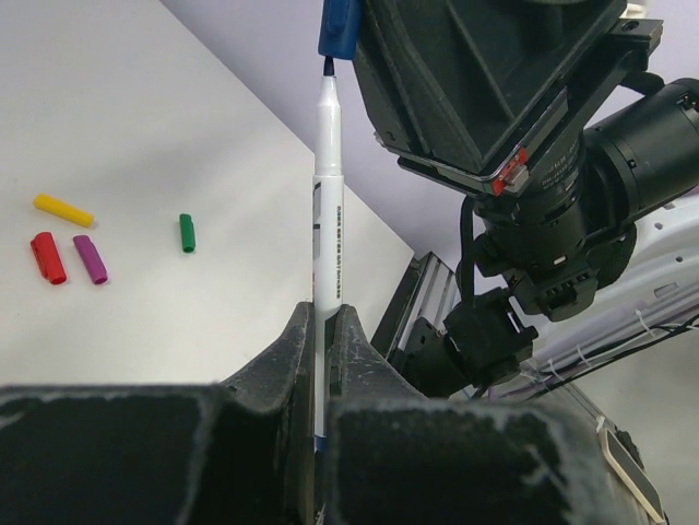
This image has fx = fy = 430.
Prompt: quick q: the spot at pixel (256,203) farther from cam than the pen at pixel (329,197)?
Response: yes

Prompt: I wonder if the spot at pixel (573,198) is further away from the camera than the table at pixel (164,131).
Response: no

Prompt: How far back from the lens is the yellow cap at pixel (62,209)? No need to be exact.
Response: 34 cm

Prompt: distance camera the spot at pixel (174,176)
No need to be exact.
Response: 46 cm

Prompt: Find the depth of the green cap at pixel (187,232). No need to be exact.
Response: 41 cm

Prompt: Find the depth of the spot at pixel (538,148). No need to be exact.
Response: 17 cm

